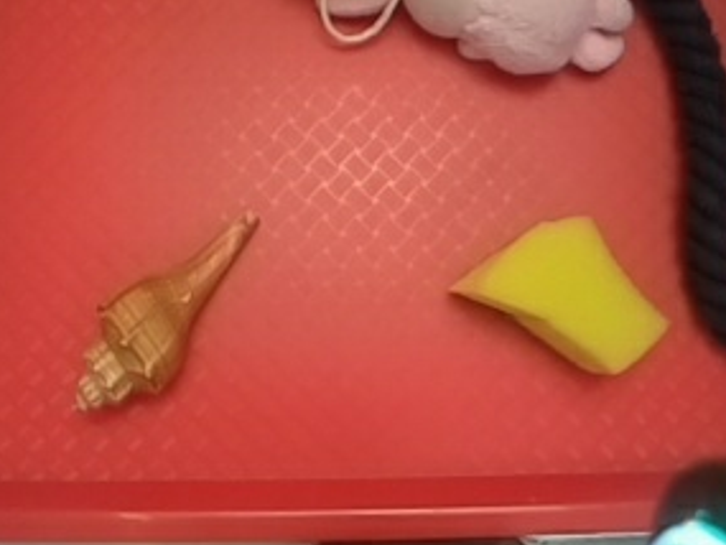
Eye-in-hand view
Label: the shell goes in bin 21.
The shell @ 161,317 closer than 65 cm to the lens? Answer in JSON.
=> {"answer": true}
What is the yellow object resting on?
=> A red textured surface
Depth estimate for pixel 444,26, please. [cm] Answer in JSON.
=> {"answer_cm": 29.0}
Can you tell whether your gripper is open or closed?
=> No, I can't see enough of my gripper to tell whether it's open or closed.
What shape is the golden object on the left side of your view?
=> A pointed spiral
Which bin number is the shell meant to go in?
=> The shell is meant to go in bin 21.
